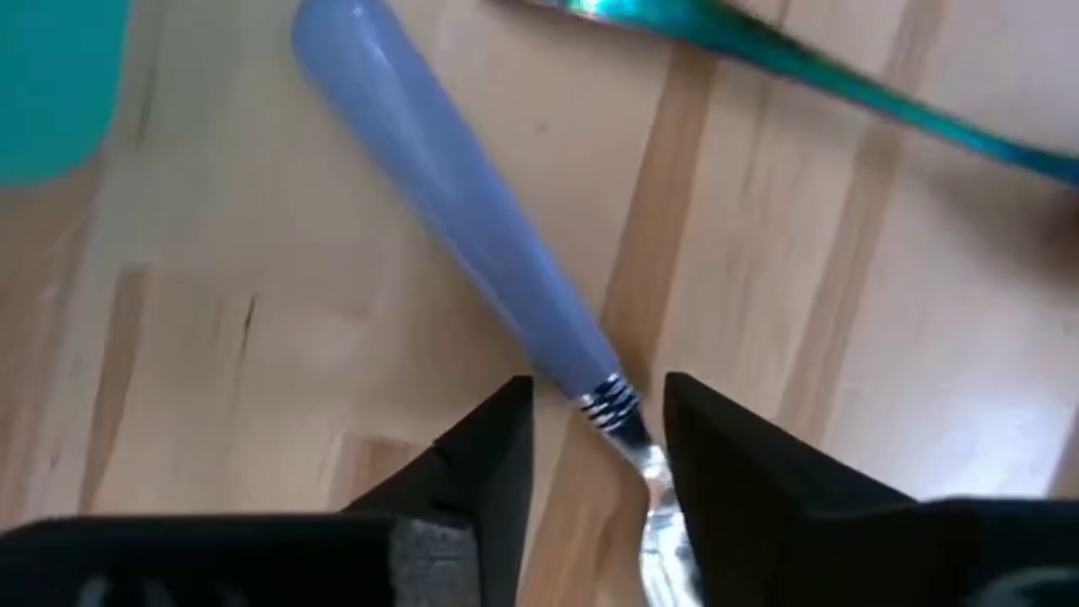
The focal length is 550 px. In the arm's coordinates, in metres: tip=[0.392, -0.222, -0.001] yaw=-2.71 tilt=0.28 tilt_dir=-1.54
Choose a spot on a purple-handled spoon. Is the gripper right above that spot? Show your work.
Purple-handled spoon: at (456, 236)
Where the gripper would land: (602, 395)
Offset right in the picture ≈ -0.027 m
Offset up in the picture ≈ 0.031 m
Picture right, in the arm's axes = (cos(yaw), sin(yaw)) = (cos(-2.71), sin(-2.71)) = (-0.908, -0.418)
Picture up, in the arm's axes = (-sin(yaw), cos(yaw)) = (0.418, -0.908)
Move = offset right × picture right + offset up × picture up = -0.027 × (-0.908, -0.418) + 0.031 × (0.418, -0.908) = (0.037, -0.017) m
Target = tip + move = (0.392, -0.222) + (0.037, -0.017) = (0.429, -0.239) m
Distance to move = √(0.037² + (-0.017)²) = 0.041 m
Lined up (within 0.02 m)? 0.041 ≥ 0.02, so no
